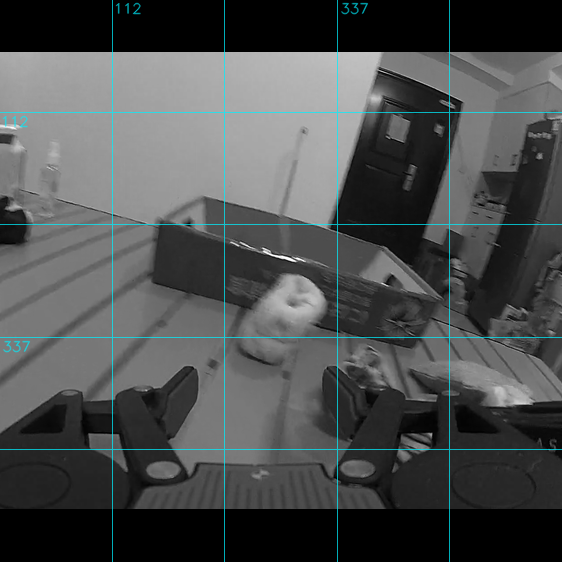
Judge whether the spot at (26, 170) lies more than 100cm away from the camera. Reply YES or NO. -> YES
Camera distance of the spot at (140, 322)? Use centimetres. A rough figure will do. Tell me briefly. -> From the lens, the spot at (140, 322) is about 27cm away.
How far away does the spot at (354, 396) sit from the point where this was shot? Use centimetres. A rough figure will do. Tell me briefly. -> The camera is separated from the spot at (354, 396) by 10cm.
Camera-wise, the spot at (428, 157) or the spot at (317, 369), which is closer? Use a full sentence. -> Of the spot at (428, 157) and the spot at (317, 369), the lower depth value goes to the spot at (317, 369).
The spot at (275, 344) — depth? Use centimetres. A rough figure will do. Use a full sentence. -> The z-distance from the camera to the spot at (275, 344) is 26cm.
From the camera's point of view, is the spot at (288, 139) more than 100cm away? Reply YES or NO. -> YES
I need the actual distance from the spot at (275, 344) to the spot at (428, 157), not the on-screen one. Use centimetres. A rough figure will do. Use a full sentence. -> The vector from the spot at (275, 344) to the spot at (428, 157) has a length of 385cm.
